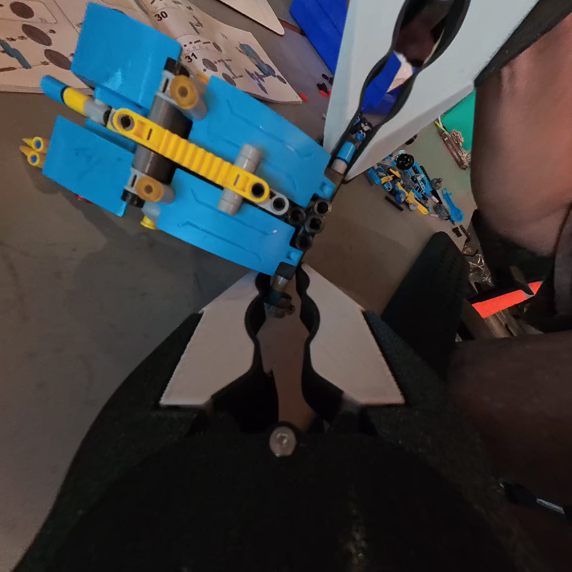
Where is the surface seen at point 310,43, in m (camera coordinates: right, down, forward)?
(0.053, -0.520, 0.514)

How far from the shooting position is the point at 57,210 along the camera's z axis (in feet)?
0.450

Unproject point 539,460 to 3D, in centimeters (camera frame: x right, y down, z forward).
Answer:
(23.9, 16.5, 22.6)

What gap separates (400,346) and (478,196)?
32.4 centimetres

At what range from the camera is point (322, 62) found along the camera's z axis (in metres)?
0.513

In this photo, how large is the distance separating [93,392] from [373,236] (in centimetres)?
33.6

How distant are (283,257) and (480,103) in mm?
281

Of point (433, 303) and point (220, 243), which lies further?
point (433, 303)

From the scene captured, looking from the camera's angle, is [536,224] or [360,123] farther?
[360,123]

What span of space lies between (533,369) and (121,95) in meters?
0.421

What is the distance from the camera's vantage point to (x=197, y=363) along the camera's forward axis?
73 millimetres

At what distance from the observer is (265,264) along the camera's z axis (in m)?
0.104

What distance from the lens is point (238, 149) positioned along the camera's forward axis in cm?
8.8

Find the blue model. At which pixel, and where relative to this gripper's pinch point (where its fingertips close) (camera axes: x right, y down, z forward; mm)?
(192, 173), offset (-36, -29, -60)

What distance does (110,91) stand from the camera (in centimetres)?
8.7

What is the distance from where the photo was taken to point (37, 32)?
0.166 m

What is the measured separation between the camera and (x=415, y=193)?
0.498 m

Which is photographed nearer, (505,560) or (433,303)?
(505,560)
